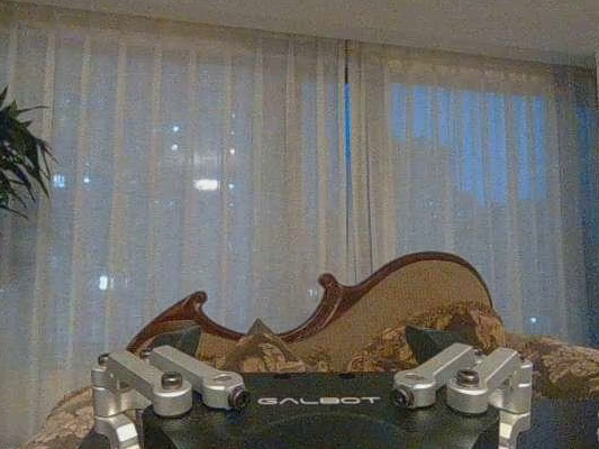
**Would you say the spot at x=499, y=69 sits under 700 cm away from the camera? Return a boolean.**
true

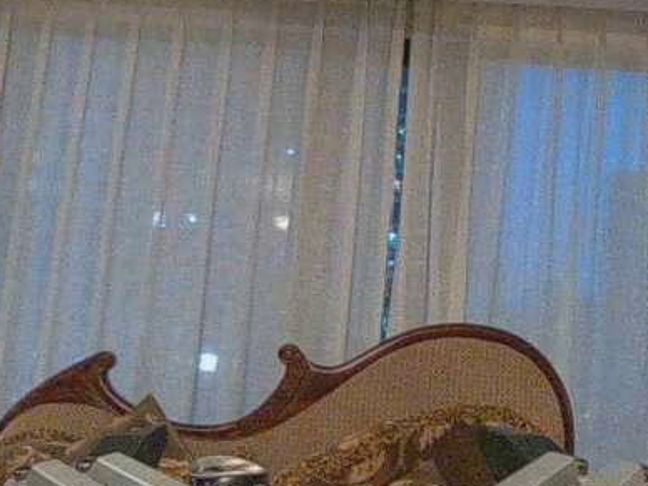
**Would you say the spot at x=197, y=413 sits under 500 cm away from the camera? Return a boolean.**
true

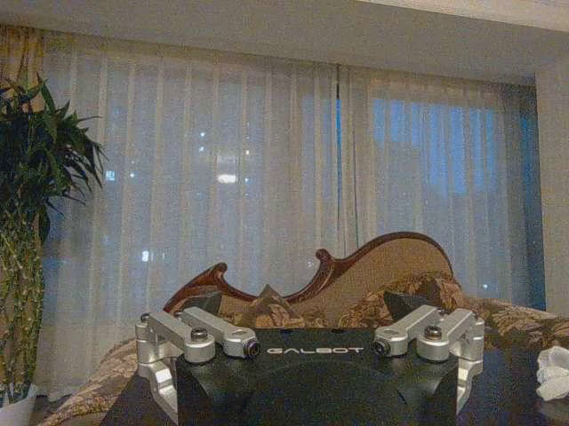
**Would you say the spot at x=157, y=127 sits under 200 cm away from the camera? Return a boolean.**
false

